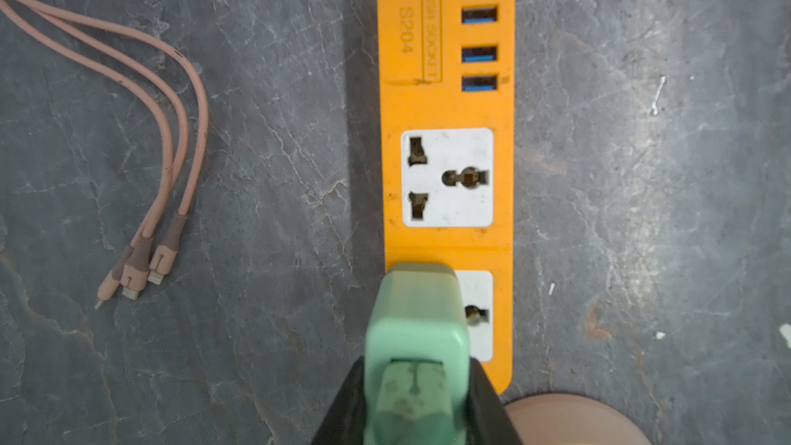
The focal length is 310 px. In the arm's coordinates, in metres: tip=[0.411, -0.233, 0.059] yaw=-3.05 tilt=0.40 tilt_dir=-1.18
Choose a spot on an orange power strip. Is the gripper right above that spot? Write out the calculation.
Orange power strip: at (447, 104)
Spot straight below the gripper: (428, 295)
Offset right in the image ~ 0.009 m
Offset up in the image ~ 0.079 m
Image right, in the arm's axes = (cos(yaw), sin(yaw)) = (cos(-3.05), sin(-3.05)) = (-0.996, -0.091)
Image up, in the arm's axes = (-sin(yaw), cos(yaw)) = (0.091, -0.996)
Move = offset right * image right + offset up * image up = 0.009 * (-0.996, -0.091) + 0.079 * (0.091, -0.996) = (-0.002, -0.080) m
New position = tip + move = (0.411, -0.233) + (-0.002, -0.080) = (0.409, -0.313) m
Distance to move = sqrt((-0.002)**2 + (-0.080)**2) = 0.080 m
Lined up (within 0.02 m)? 0.080 >= 0.02, so no
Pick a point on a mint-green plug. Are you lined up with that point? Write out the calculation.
Mint-green plug: at (416, 312)
Spot straight below the gripper: (428, 295)
Offset right in the image ~ 0.002 m
Offset up in the image ~ 0.024 m (measured parallel to the ground, though from here the point appears below the landing spot)
Image right, in the arm's axes = (cos(yaw), sin(yaw)) = (cos(-3.05), sin(-3.05)) = (-0.996, -0.091)
Image up, in the arm's axes = (-sin(yaw), cos(yaw)) = (0.091, -0.996)
Move = offset right * image right + offset up * image up = 0.002 * (-0.996, -0.091) + 0.024 * (0.091, -0.996) = (0.000, -0.024) m
New position = tip + move = (0.411, -0.233) + (0.000, -0.024) = (0.411, -0.257) m
Distance to move = sqrt(0.000**2 + (-0.024)**2) = 0.024 m
Lined up (within 0.02 m)? 0.024 >= 0.02, so no
